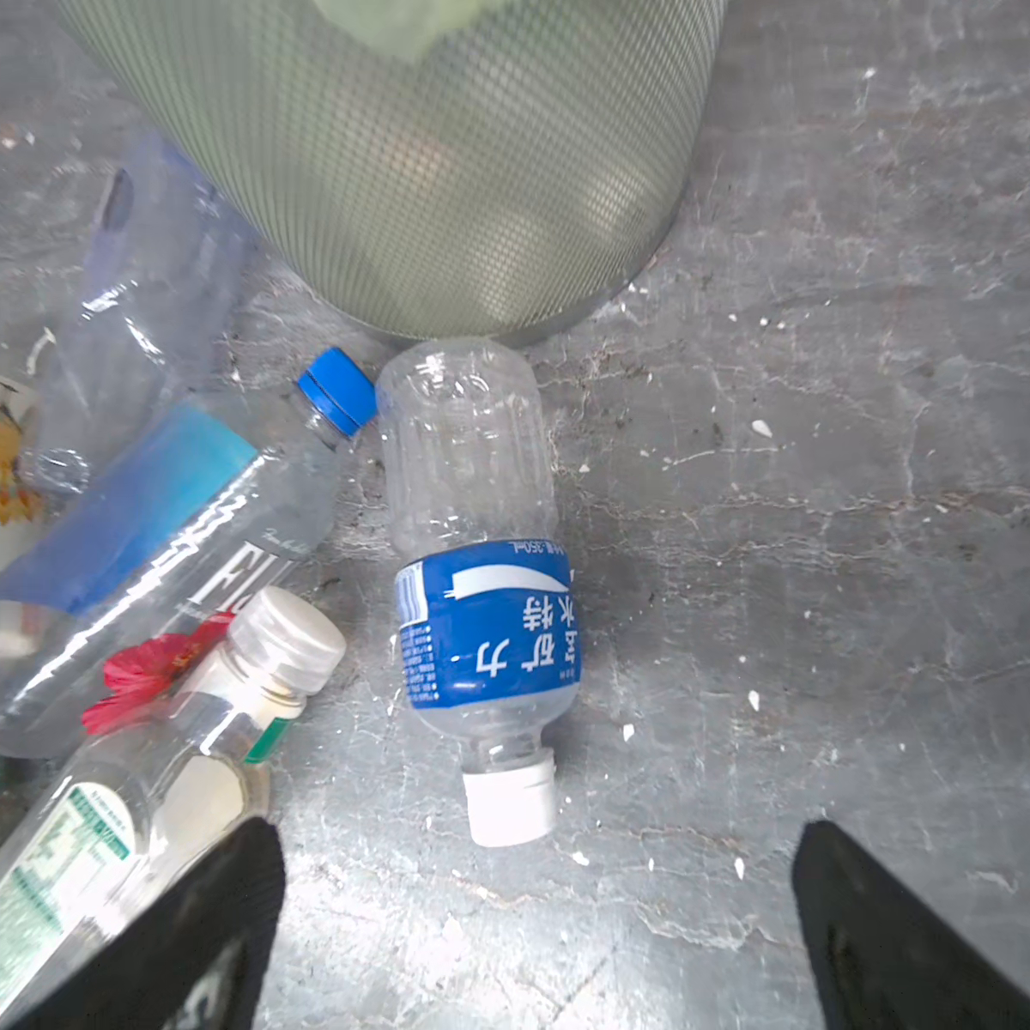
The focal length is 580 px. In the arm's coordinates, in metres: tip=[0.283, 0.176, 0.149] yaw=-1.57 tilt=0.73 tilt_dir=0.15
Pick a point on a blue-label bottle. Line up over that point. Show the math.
Blue-label bottle: pixel (484, 614)
Spot straight below the gripper: (582, 743)
Gap right in the picture ~ -0.026 m
Gap up in the picture ~ 0.042 m
Picture right, in the arm's axes = (cos(yaw), sin(yaw)) = (cos(-1.57), sin(-1.57)) = (0.001, -1.000)
Picture up, in the arm's axes = (-sin(yaw), cos(yaw)) = (1.000, 0.001)
Move = gap right * picture right + gap up * picture up = -0.026 * (0.001, -1.000) + 0.042 * (1.000, 0.001) = (0.042, 0.026) m
Goal = tip + move = (0.283, 0.176) + (0.042, 0.026) = (0.325, 0.202) m
Length of the move = sqrt(0.042**2 + 0.026**2) = 0.049 m
Lined up to begin with (within 0.02 m)? 0.049 >= 0.02, so no
